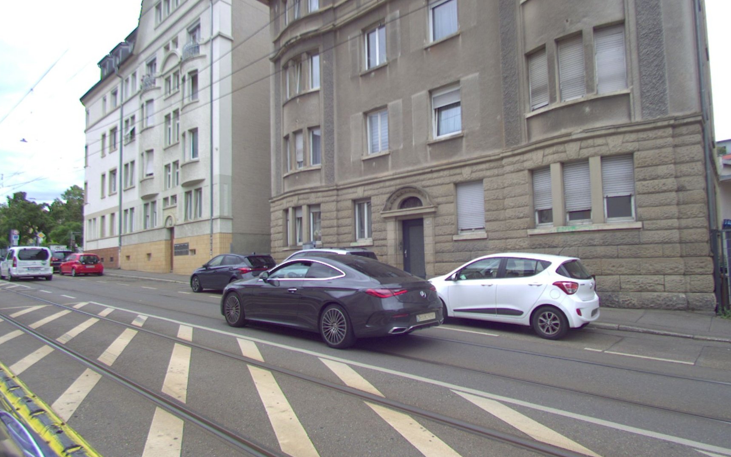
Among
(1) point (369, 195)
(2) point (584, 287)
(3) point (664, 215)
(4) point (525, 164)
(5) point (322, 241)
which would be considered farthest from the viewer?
(5) point (322, 241)

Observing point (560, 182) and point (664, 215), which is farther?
point (560, 182)

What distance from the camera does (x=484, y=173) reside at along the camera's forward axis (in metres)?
12.8

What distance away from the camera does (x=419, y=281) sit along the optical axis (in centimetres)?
575

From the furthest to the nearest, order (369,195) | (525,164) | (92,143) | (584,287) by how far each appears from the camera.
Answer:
(92,143)
(369,195)
(525,164)
(584,287)

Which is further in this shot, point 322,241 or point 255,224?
point 255,224

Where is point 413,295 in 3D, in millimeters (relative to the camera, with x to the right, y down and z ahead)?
(639, 866, 5643)

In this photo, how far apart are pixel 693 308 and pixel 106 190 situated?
1489 inches

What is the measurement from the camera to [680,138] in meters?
9.61

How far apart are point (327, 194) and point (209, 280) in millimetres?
5510

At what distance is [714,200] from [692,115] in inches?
80.2

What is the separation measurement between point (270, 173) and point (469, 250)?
10968 millimetres

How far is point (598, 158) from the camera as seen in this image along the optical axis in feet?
34.0

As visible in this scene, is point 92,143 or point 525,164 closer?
point 525,164

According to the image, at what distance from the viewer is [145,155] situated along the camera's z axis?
93.2 feet

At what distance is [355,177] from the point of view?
16.5 meters

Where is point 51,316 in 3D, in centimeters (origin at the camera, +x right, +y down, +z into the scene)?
(-753, 205, 1025)

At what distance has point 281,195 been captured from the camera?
19336 mm

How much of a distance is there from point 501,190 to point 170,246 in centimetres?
2181

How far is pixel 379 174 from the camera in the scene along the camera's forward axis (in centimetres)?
1569

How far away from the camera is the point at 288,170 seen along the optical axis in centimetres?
1935

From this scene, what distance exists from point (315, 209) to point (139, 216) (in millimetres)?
17875

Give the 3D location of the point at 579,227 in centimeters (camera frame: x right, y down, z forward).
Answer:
(532, -4, 1049)
